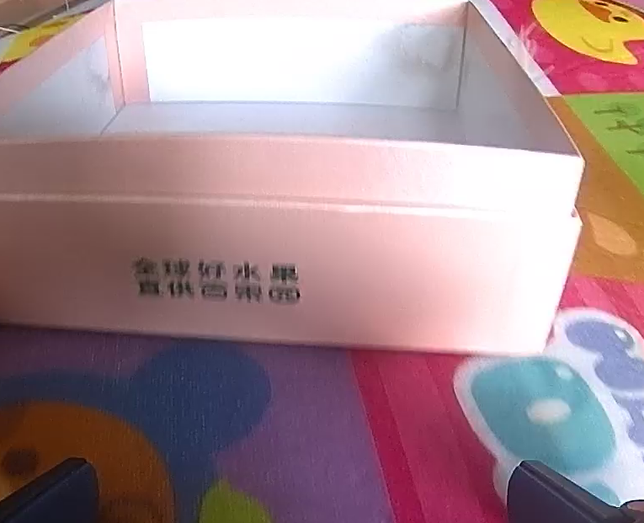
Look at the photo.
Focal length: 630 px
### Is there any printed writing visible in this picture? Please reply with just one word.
Yes

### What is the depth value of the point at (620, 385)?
190mm

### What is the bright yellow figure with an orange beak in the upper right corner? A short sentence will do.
It is a cartoon chick or duck printed on the mat.

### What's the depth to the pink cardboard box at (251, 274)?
181mm

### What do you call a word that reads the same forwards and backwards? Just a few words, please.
A palindrome

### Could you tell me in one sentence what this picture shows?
An open, empty pink box with Chinese characters on its front sits on a colorful mat with cartoon designs, with two dark gripper tips at the bottom edge.

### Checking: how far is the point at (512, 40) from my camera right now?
454mm

